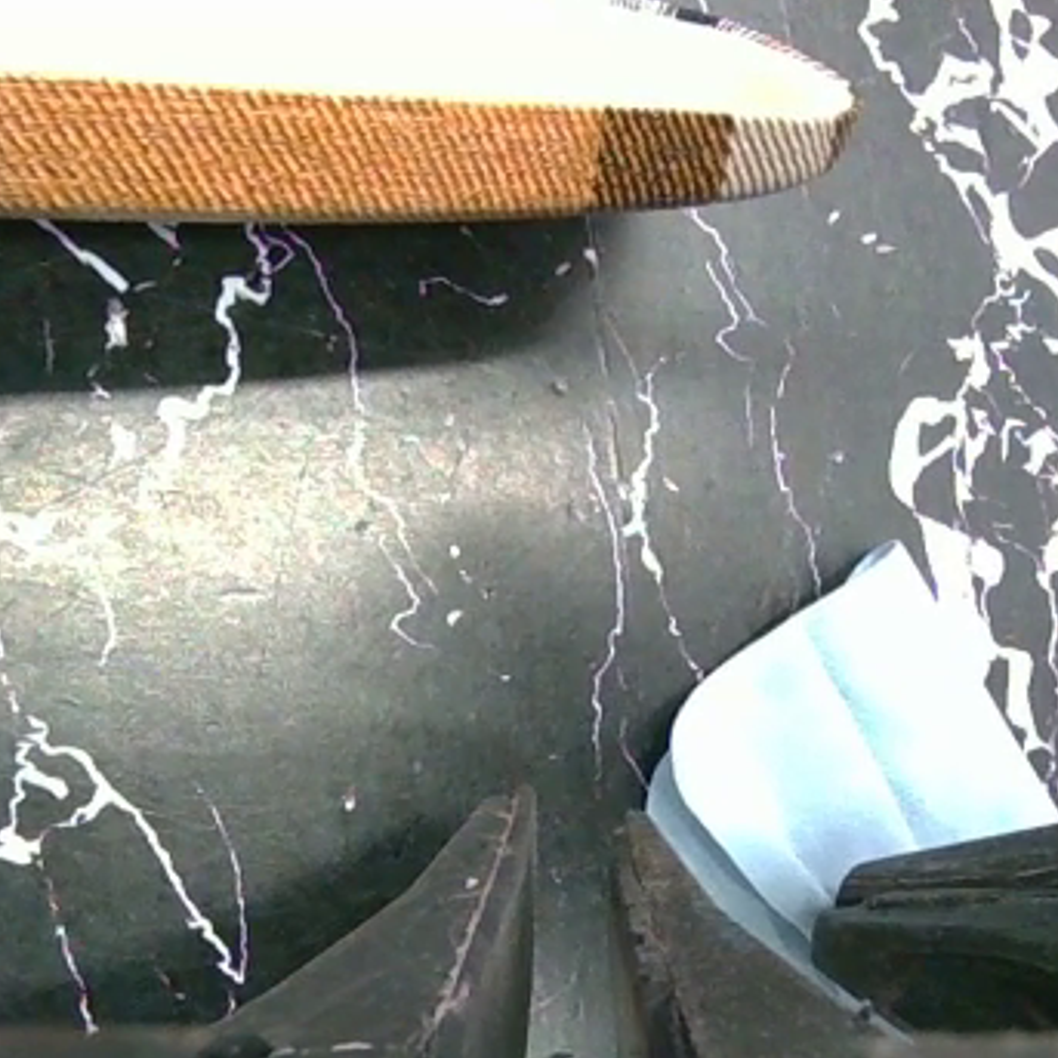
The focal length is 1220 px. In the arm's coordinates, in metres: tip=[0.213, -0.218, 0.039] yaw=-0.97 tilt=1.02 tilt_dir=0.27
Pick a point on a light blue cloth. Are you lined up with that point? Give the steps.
Light blue cloth: at (846, 744)
Going straight down, the gripper lands at: (488, 827)
Gap right in the image ≈ 0.060 m
Gap up in the image ≈ 0.013 m
Image right, in the arm's axes = (cos(yaw), sin(yaw)) = (cos(-0.97), sin(-0.97)) = (0.565, -0.825)
Image up, in the arm's axes = (-sin(yaw), cos(yaw)) = (0.825, 0.565)
Move = gap right × image right + gap up × image up = 0.060 × (0.565, -0.825) + 0.013 × (0.825, 0.565) = (0.045, -0.042) m
Target = tip + move = (0.213, -0.218) + (0.045, -0.042) = (0.258, -0.260) m
Length of the move = √(0.045² + (-0.042)²) = 0.062 m
Lined up (within 0.02 m)? 0.062 ≥ 0.02, so no
